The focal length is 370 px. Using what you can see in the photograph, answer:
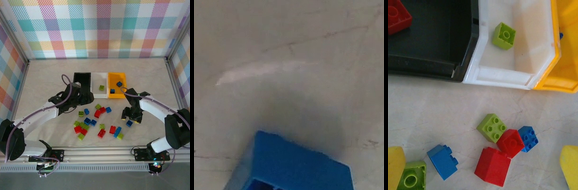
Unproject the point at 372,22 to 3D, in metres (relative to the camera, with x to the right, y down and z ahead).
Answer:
(0.021, -0.019, 0.096)

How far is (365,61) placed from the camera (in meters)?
0.102

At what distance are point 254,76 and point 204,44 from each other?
0.053 ft

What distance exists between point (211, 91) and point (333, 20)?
40 mm

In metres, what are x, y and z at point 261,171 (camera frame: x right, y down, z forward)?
(-0.007, 0.020, 0.098)

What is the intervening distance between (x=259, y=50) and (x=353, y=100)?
3.1 cm

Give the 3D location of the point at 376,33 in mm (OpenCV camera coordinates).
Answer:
(22, -16, 98)

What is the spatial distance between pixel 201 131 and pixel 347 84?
4.7 cm

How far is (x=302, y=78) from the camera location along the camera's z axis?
105 millimetres

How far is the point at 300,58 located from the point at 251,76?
0.048 ft

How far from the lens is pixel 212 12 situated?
0.311 ft

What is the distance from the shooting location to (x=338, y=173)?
0.111 metres

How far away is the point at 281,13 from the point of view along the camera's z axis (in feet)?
0.312

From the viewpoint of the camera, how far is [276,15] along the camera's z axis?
0.095 m

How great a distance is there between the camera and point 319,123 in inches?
4.47

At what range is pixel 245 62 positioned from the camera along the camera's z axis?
0.102 metres

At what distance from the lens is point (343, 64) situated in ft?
0.337
